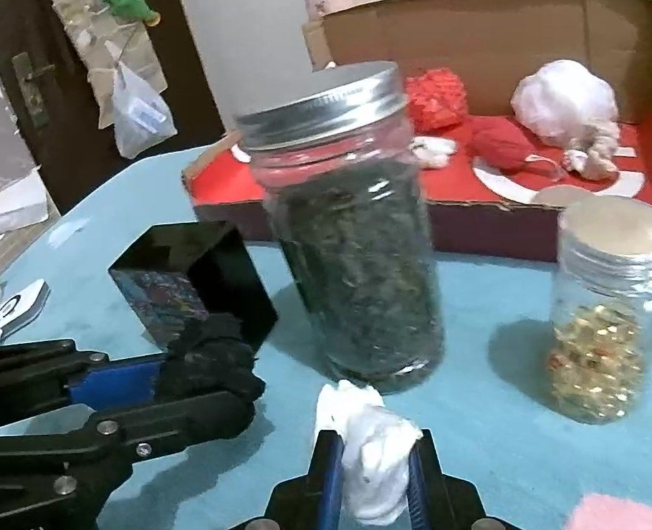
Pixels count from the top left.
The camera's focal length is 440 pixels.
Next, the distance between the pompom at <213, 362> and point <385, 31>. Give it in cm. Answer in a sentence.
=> Point <385, 31> lies at a distance from the pompom at <213, 362> of about 41.1 cm.
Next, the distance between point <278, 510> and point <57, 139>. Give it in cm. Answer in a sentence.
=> Point <57, 139> lies at a distance from point <278, 510> of about 145.8 cm.
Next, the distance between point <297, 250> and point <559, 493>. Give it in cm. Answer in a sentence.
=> Point <559, 493> lies at a distance from point <297, 250> of about 12.6 cm.
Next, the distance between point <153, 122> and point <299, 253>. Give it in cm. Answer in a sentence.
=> Point <299, 253> lies at a distance from point <153, 122> of about 138.2 cm.
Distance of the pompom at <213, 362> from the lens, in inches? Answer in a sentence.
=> The camera sees the pompom at <213, 362> at a depth of 5.8 in.
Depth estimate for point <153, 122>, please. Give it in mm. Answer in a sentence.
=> Point <153, 122> sits 1326 mm from the camera.
